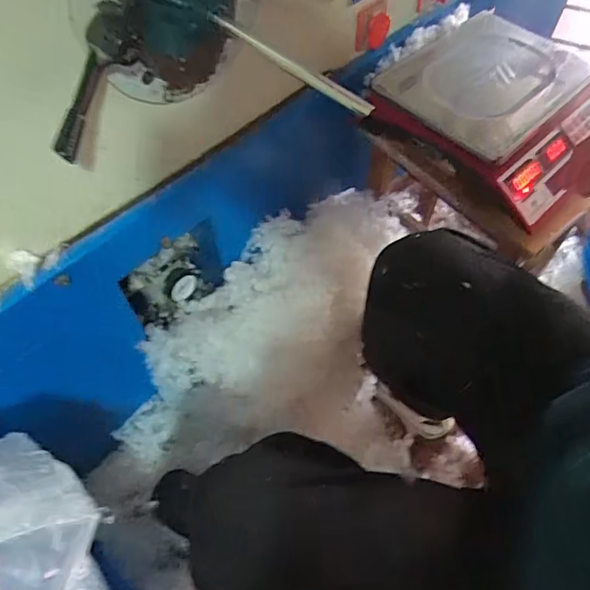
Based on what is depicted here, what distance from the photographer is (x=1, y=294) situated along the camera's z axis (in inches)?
20.11

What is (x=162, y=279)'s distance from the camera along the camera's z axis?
741 mm

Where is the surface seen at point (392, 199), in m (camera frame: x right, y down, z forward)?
(0.182, -0.177, 0.906)

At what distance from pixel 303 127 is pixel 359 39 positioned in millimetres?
167

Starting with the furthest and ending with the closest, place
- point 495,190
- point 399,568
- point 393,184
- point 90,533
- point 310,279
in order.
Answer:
point 393,184 → point 310,279 → point 495,190 → point 90,533 → point 399,568

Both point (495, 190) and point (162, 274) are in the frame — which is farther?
point (162, 274)

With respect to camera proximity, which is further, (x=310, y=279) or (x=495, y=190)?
(x=310, y=279)

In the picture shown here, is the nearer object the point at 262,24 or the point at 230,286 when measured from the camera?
the point at 262,24

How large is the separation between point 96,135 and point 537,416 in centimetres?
55.9

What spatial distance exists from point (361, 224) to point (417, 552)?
553 mm

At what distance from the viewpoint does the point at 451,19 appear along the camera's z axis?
78.2 centimetres

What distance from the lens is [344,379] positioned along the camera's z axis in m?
0.784

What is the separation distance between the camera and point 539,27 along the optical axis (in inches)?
46.68

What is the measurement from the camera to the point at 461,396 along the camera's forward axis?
58.9 cm

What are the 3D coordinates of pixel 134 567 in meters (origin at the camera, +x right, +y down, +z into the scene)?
(-0.242, 0.412, 0.800)

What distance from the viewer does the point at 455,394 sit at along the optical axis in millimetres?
591

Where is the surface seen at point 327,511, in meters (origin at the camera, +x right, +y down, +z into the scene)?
(0.029, 0.187, 0.442)

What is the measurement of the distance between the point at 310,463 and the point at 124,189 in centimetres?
34.7

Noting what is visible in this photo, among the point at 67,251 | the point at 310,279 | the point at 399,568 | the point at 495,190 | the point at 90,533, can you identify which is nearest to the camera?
the point at 399,568

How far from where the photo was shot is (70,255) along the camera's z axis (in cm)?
54.4

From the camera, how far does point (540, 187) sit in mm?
664

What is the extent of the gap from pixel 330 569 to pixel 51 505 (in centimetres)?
26.6

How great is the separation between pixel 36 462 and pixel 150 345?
0.249 m
